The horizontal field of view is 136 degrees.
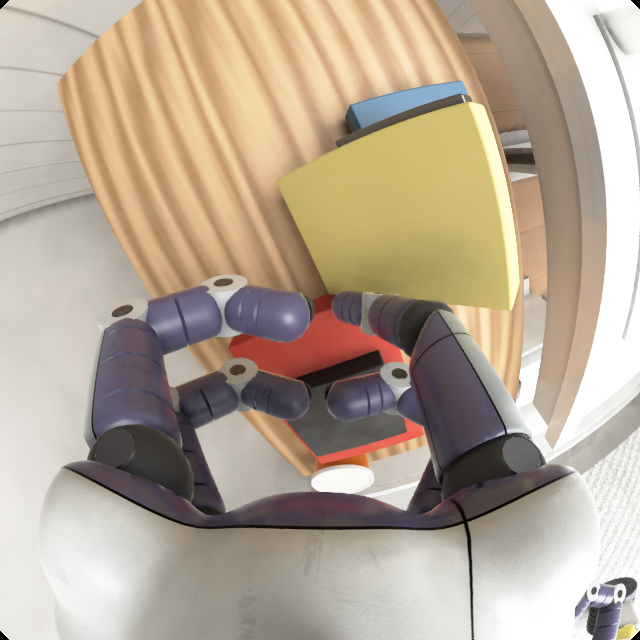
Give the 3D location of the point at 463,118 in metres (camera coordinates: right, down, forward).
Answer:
(0.067, -0.095, 0.089)

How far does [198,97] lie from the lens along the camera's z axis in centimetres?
20.2

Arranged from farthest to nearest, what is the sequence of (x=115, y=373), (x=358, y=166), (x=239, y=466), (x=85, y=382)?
(x=239, y=466)
(x=85, y=382)
(x=358, y=166)
(x=115, y=373)

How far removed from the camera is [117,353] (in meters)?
0.07

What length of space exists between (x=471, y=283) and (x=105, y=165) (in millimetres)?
417

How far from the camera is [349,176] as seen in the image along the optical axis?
159 mm

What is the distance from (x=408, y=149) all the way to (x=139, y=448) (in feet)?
0.55

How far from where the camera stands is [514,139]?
756 mm

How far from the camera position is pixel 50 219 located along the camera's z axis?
1.850 feet

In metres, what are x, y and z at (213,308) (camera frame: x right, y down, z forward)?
(-0.051, -0.006, 0.122)

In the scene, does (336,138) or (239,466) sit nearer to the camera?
(336,138)

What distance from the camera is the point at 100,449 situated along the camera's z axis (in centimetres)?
4.3

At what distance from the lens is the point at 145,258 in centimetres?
29.5

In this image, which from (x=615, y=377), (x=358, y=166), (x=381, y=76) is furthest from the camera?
(x=615, y=377)

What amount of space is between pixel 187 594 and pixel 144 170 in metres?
0.36

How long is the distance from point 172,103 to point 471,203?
0.32 meters

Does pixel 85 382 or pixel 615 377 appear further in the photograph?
pixel 85 382

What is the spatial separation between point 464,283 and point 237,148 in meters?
0.26

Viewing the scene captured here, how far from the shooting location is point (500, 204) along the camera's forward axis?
10.5cm

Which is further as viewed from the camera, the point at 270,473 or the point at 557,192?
the point at 270,473

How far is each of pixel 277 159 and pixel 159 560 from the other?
303mm

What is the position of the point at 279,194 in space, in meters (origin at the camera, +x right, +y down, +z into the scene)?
(-0.043, -0.135, 0.265)

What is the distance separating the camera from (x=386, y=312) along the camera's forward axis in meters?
0.14
